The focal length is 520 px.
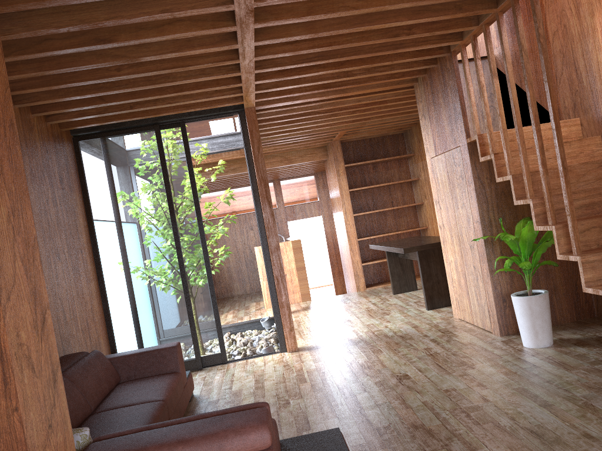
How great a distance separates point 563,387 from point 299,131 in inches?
174

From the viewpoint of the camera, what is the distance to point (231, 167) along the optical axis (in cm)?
811

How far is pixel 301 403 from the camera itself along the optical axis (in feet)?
11.2

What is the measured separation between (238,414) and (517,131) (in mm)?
2627

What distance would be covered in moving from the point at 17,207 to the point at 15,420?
0.56 m

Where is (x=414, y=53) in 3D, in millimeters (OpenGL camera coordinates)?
(833, 1386, -4129)

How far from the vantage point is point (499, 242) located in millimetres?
4142

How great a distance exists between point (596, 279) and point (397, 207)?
5038 mm

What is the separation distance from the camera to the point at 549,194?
10.5ft

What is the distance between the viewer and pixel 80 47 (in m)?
2.79

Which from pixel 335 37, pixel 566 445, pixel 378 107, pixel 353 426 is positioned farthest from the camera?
pixel 378 107

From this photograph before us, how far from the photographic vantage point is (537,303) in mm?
3646

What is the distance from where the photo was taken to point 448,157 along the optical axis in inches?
178

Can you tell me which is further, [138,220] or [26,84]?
[138,220]

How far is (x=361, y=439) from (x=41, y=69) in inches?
108

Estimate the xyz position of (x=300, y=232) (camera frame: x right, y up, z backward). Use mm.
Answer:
(-212, -104, -12506)

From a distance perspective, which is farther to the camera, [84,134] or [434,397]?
[84,134]

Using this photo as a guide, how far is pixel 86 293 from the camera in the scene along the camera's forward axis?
4312 mm

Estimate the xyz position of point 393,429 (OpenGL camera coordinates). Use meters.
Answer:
(0.44, -1.06, -2.76)

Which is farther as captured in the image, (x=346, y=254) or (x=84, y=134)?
(x=346, y=254)

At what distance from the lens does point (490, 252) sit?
4.13m

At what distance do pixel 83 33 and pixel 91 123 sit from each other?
175cm

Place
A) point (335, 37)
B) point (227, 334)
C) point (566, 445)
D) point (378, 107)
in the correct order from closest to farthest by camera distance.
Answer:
point (566, 445)
point (335, 37)
point (378, 107)
point (227, 334)
